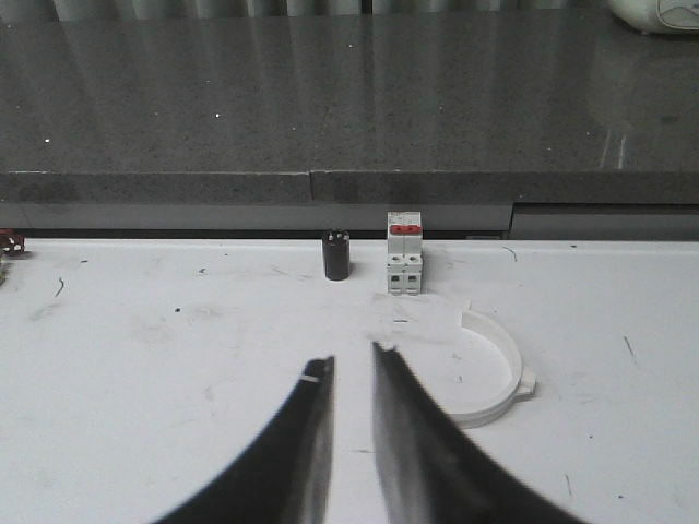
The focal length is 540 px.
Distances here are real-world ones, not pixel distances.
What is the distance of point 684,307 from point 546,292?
12.8 centimetres

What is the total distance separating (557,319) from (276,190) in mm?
324

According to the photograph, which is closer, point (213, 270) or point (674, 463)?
point (674, 463)

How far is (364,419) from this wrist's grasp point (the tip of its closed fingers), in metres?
0.352

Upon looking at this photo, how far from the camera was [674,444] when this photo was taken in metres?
0.419

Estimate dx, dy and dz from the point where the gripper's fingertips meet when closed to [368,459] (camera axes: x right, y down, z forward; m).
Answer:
(0.015, 0.132, 0.306)

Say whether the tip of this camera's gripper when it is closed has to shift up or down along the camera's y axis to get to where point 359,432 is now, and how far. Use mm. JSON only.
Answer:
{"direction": "down", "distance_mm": 118}

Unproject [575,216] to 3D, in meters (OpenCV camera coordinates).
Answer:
(0.258, -0.037, 0.610)

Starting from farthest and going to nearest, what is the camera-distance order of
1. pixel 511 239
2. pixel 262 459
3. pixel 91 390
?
pixel 511 239 > pixel 91 390 > pixel 262 459

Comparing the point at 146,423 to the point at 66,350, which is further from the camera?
the point at 66,350

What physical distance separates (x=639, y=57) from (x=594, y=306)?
0.474 m

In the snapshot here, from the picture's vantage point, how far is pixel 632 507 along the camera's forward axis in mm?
383

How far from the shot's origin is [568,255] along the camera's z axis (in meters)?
0.602

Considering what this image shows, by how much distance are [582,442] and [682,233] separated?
1.045 feet

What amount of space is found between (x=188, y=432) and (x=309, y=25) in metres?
0.827

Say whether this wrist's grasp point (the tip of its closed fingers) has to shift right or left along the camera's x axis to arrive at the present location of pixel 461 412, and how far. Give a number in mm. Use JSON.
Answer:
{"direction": "right", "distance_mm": 90}

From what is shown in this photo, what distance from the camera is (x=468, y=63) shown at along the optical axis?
2.706ft

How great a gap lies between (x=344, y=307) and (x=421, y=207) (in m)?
0.156

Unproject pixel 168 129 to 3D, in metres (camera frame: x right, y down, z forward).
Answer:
(-0.227, -0.154, 0.692)

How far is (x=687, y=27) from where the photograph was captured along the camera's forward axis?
2.789 ft

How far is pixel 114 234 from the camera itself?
2.216 ft

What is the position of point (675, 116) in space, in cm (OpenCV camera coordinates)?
(39.1, -15.8, 64.3)

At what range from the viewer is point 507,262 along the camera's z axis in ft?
1.966

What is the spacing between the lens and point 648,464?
407 mm

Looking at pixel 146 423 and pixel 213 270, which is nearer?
pixel 146 423

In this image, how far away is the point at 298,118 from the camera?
0.699m

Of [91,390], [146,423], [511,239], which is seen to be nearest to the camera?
[146,423]
